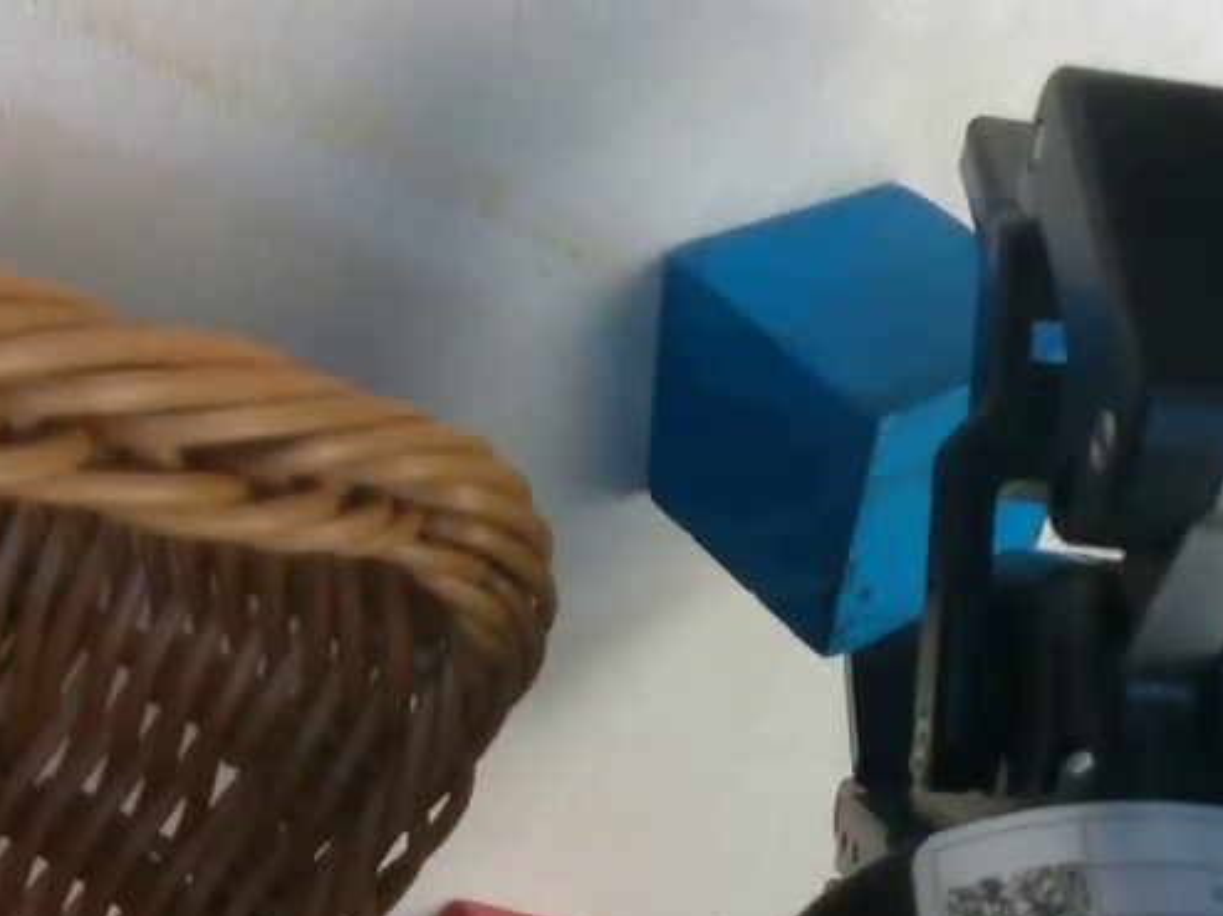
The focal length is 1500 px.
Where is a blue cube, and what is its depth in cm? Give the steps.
Position in the image: (815, 328)
Endpoints: (791, 626), (827, 205)
Apparent span = √((827 - 791)² + (626 - 205)²) = 423 px
Actual span ≈ 6.8 cm
Depth = focal length × actual span / apparent span = 1500 × 6.8 / 423 = 24.1 cm
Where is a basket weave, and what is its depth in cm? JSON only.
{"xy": [266, 605], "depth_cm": 16.6}
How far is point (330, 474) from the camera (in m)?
0.128
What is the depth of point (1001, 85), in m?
0.257
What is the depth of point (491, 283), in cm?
21.2
